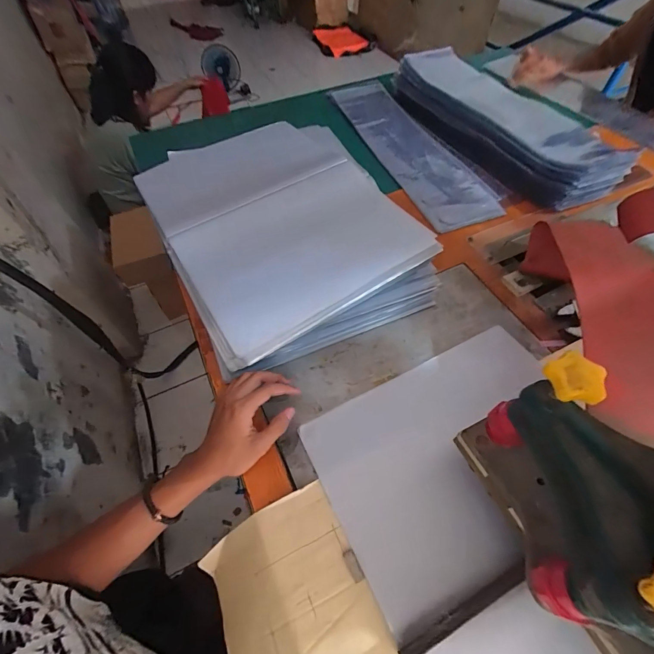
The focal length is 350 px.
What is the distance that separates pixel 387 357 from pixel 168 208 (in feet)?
1.445

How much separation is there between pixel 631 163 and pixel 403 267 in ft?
1.623

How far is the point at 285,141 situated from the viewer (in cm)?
65.4

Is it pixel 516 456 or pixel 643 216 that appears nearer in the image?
pixel 516 456

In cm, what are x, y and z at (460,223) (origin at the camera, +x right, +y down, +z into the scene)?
(24.3, -18.8, 63.0)

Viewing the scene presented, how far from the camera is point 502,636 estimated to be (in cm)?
31.8

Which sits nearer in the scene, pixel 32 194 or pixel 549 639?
pixel 549 639

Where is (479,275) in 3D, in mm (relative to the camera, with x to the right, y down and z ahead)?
(251, -84, 570)

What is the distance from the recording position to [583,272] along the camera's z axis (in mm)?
383

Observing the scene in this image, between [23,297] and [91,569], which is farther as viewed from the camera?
[23,297]

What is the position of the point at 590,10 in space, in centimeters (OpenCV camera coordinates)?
(140.5, -169.0, 184.2)

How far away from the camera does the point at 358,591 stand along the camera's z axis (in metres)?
0.340

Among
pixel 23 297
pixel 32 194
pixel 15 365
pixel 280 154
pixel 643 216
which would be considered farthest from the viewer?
pixel 32 194

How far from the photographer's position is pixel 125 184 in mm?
1497

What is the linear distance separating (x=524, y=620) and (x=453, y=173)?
0.708m

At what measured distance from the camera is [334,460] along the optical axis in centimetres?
42.2

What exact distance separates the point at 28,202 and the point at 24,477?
820 mm

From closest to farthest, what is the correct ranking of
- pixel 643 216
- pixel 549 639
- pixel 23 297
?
pixel 549 639
pixel 643 216
pixel 23 297

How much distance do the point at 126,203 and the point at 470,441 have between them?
174.0cm

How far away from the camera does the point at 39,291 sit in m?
0.773

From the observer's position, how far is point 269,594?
35.1 cm

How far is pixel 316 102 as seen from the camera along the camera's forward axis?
0.880 m

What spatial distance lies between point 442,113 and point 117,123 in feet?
3.990
